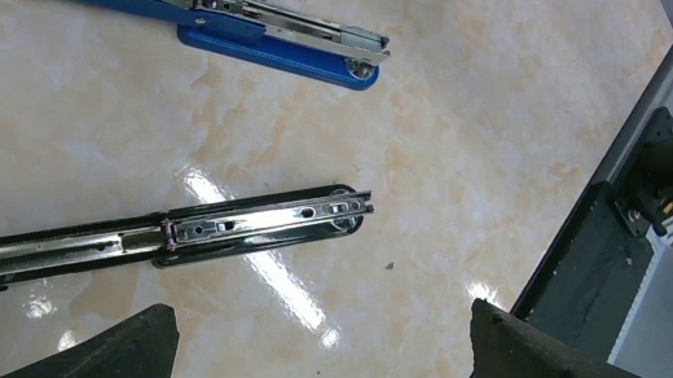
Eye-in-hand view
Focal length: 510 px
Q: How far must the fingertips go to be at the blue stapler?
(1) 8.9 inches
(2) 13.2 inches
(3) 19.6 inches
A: 1
